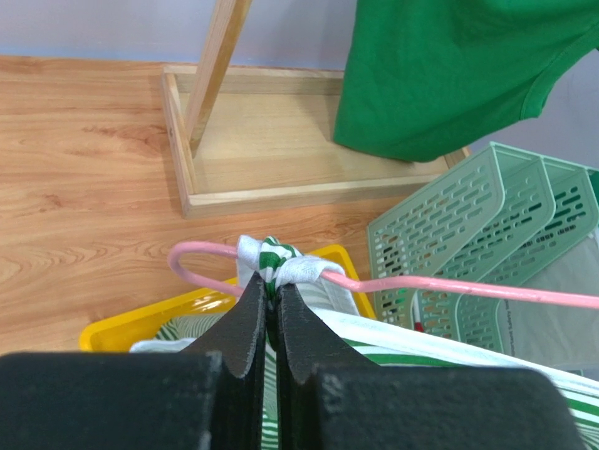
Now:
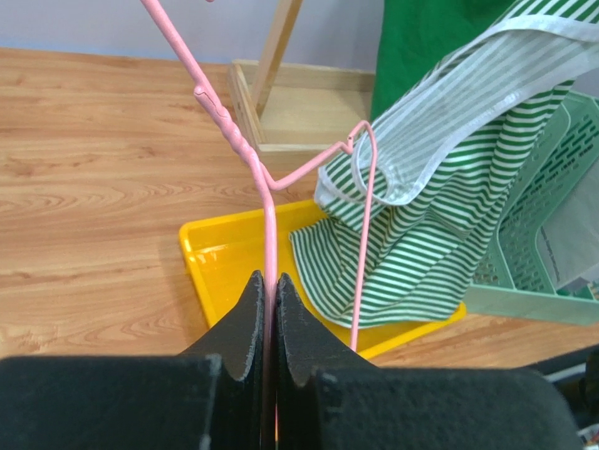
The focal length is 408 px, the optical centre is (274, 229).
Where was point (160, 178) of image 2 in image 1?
[68, 239]
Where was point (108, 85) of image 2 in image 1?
[1, 102]
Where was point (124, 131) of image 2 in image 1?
[21, 173]
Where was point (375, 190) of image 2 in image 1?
hidden
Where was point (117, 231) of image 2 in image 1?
[9, 320]
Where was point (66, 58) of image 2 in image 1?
out of view
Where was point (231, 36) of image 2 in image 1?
[165, 30]
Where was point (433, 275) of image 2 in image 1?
hidden
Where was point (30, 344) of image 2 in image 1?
out of view
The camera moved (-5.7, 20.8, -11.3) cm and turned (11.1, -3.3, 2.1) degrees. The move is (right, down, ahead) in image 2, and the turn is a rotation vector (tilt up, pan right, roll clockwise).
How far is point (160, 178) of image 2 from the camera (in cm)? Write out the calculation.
Same point in image 1: (68, 239)
Lens distortion: small
With the camera's turn undone = (68, 239) rotated by (-11.1, 3.3, -2.1) degrees = (94, 325)
Disparity in y = 325 − 178 = 147 px
Pixels from centre = 325 − 229 = 96 px
Depth = (focal length × move down − pixels from centre × move ahead) ÷ disparity = (408 × 20.8 − 96 × (-11.3)) ÷ 147 = (8486.4 − (-1084.8)) ÷ 147 = 9571.2 ÷ 147 = 65.1 cm
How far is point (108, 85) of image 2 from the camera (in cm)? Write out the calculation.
Same point in image 1: (1, 102)
Lens distortion: small
With the camera's turn undone = (1, 102) rotated by (-11.1, 3.3, -2.1) degrees = (40, 196)
Disparity in y = 196 − 85 = 111 px
Pixels from centre = 196 − 229 = -33 px
Depth = (focal length × move down − pixels from centre × move ahead) ÷ disparity = (408 × 20.8 − (-33) × (-11.3)) ÷ 111 = (8486.4 − 372.9) ÷ 111 = 8113.5 ÷ 111 = 73.1 cm
